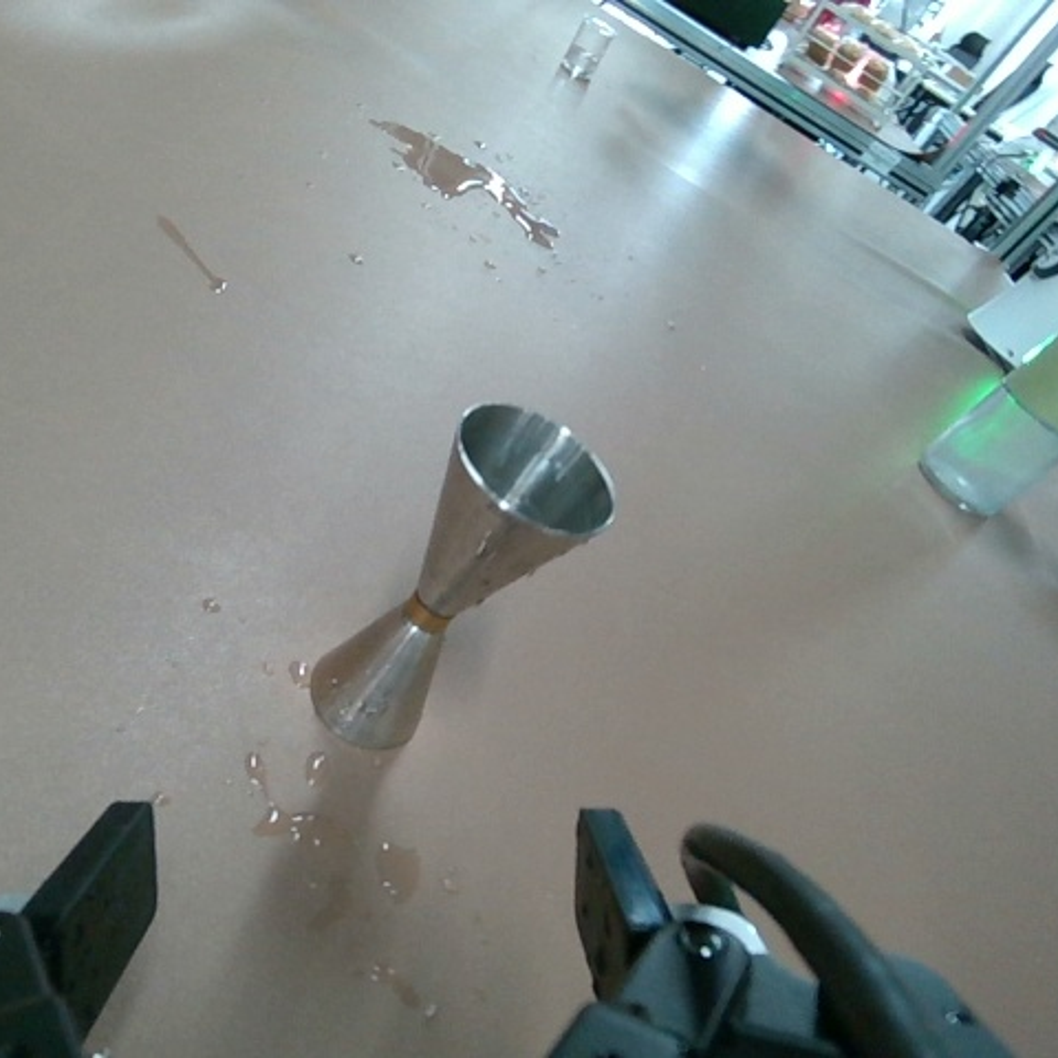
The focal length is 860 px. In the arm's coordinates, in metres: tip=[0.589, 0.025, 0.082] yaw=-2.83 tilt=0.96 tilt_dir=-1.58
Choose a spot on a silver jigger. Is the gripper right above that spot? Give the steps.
Silver jigger: pixel (488, 538)
Going straight down, the gripper lands at: (246, 999)
Error right in the image ≈ 0.023 m
Error up in the image ≈ 0.080 m
Image right, in the arm's axes = (cos(yaw), sin(yaw)) = (cos(-2.83), sin(-2.83)) = (-0.952, -0.307)
Image up, in the arm's axes = (-sin(yaw), cos(yaw)) = (0.307, -0.952)
Move = error right × image right + error up × image up = 0.023 × (-0.952, -0.307) + 0.080 × (0.307, -0.952) = (0.003, -0.083) m
Goal = tip + move = (0.589, 0.025) + (0.003, -0.083) = (0.592, -0.058) m
Distance to move = √(0.003² + (-0.083)²) = 0.083 m
Lined up (within 0.02 m)? 0.083 ≥ 0.02, so no
